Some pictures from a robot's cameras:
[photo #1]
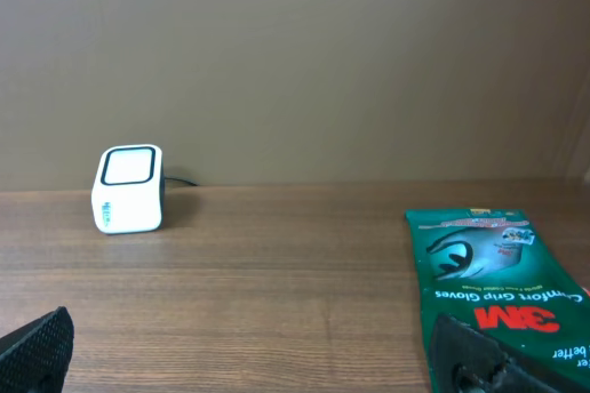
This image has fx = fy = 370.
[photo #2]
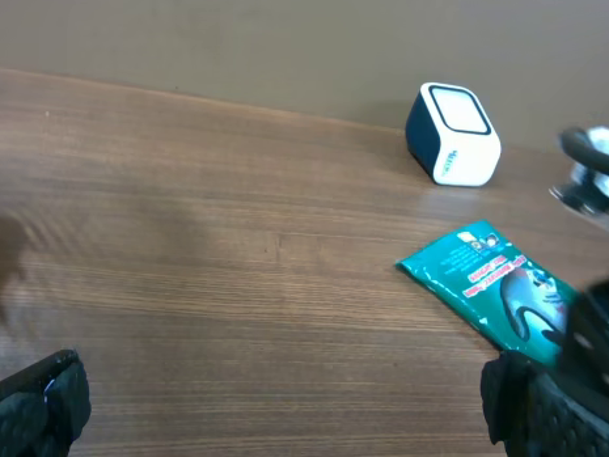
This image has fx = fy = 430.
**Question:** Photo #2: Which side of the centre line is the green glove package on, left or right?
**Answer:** Right.

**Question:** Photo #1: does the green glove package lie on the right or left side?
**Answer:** Right.

